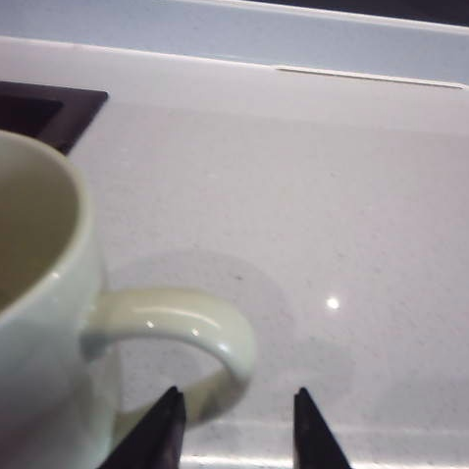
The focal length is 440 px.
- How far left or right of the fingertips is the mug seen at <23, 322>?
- 3.7cm to the left, more or less.
